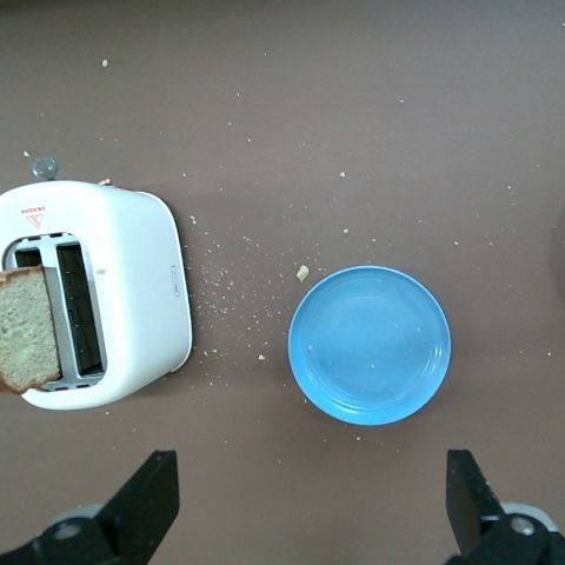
**Question:** How long is a straight line from the fingertips to the toaster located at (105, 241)?
1. 0.351 m
2. 0.644 m
3. 1.181 m
**Answer:** 1. 0.351 m

**Question:** If the hand keeps moving straight where it points, how far until the fingertips are level with the bread located at (7, 330)?
1. 0.392 m
2. 0.220 m
**Answer:** 2. 0.220 m

**Question:** How far forward is the blue plate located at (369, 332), measured from the fingertips along where the gripper points?
1. 0.185 m
2. 0.406 m
**Answer:** 2. 0.406 m

**Question:** Which way should I jog the tool to line it up with the blue plate, left or right?
1. right
2. left
**Answer:** 1. right

**Question:** In this wrist-cam shot, is the bread located at (7, 330) on the left or the right side of the fingers?
1. right
2. left
**Answer:** 2. left

